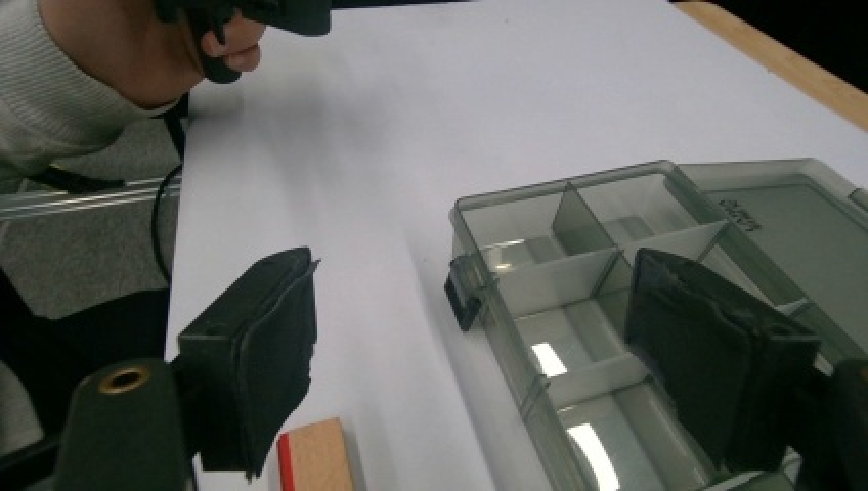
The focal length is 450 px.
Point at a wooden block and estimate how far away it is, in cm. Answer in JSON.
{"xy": [312, 449], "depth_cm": 16.7}
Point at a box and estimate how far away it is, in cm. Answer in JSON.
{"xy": [764, 219], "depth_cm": 26.7}
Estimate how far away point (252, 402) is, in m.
0.067
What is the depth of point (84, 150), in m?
0.278
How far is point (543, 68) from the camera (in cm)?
39.0
